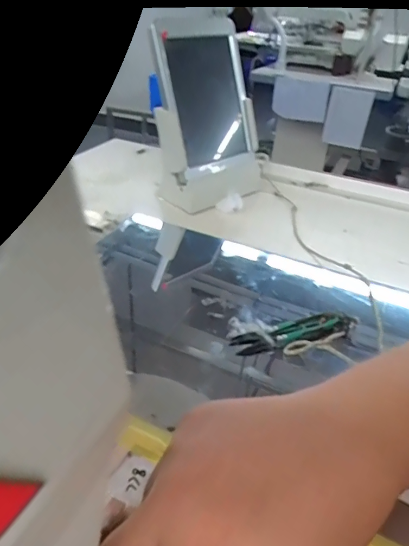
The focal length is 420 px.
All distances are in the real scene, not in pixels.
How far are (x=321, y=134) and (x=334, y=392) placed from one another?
252.0 centimetres

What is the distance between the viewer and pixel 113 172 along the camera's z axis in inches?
29.29

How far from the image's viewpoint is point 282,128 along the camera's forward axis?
8.867ft

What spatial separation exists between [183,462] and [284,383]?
18.4cm

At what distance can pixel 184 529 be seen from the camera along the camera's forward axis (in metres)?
0.163

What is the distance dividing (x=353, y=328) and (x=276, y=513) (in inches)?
10.43

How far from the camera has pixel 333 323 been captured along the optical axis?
1.313 feet

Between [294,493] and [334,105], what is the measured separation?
2429 mm

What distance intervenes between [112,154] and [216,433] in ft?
2.330

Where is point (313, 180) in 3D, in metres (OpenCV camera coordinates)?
(0.191, -0.161, 0.732)

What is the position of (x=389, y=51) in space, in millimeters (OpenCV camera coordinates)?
(1047, -1249, 2370)

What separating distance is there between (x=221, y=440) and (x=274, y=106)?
8.648ft

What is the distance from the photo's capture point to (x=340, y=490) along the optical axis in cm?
17.3

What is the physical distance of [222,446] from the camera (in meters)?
0.185

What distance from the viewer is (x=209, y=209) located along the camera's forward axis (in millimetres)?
622

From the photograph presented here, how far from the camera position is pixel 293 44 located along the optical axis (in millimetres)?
2537

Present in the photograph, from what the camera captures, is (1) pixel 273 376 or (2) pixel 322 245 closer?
(1) pixel 273 376

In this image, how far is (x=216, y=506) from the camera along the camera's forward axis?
16.4 cm

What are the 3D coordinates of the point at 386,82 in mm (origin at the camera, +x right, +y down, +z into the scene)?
(1062, -1109, 2447)

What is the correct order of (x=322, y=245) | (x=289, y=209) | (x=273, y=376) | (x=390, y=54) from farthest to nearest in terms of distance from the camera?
(x=390, y=54) → (x=289, y=209) → (x=322, y=245) → (x=273, y=376)

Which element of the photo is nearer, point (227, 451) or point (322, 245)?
point (227, 451)

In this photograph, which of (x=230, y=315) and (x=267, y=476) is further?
(x=230, y=315)

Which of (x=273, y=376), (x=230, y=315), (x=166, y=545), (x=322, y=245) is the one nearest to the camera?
(x=166, y=545)
